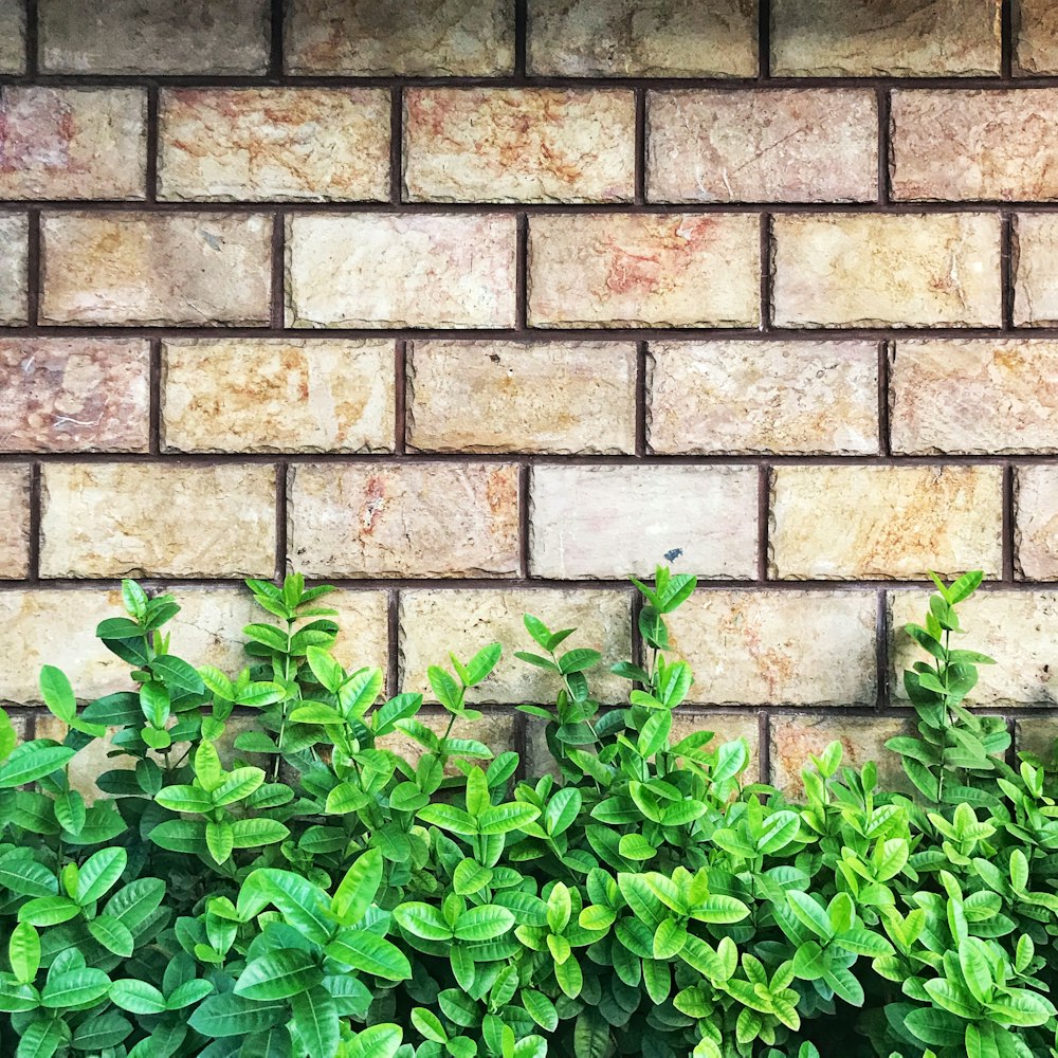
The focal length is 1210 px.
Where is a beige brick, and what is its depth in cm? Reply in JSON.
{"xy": [157, 521], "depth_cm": 101.9}
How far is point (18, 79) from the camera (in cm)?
101.5
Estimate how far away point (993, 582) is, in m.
1.029
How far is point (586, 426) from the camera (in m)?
1.021
